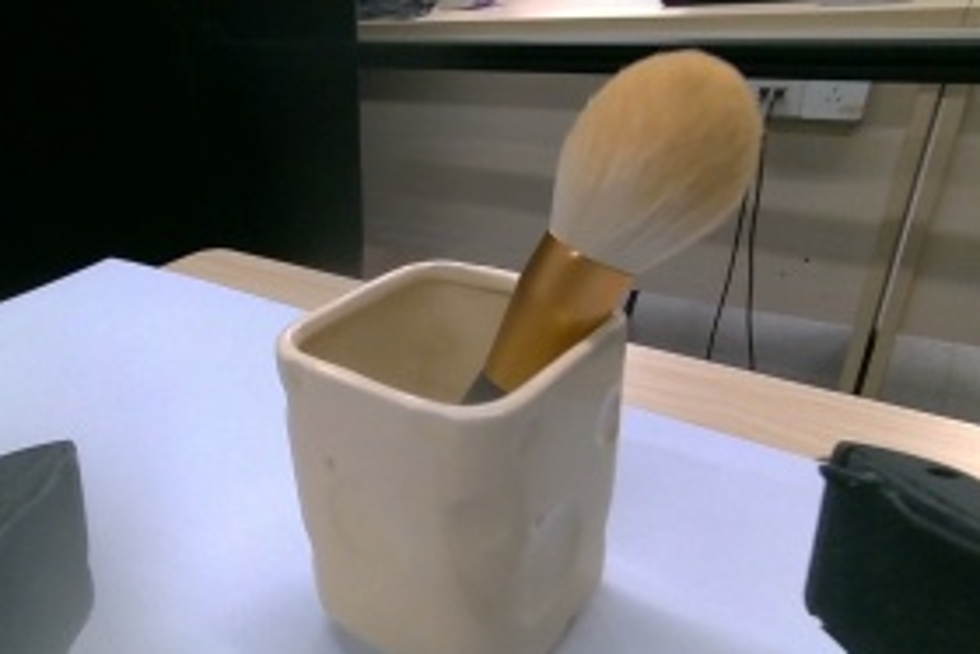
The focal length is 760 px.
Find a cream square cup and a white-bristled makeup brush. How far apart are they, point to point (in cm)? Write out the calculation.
Cream square cup: at (456, 494), depth ≈ 18.8 cm
White-bristled makeup brush: at (656, 162), depth ≈ 17.4 cm
Offset across the image ≈ 8.9 cm
Depth offset = 18.8 - 17.4 = 1.4 cm
Distance = √(offset across the image² + depth offset²) = √(8.9² + 1.4²) = 9.0 cm
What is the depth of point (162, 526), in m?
0.32
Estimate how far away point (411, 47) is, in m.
1.17
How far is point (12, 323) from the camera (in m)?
0.52
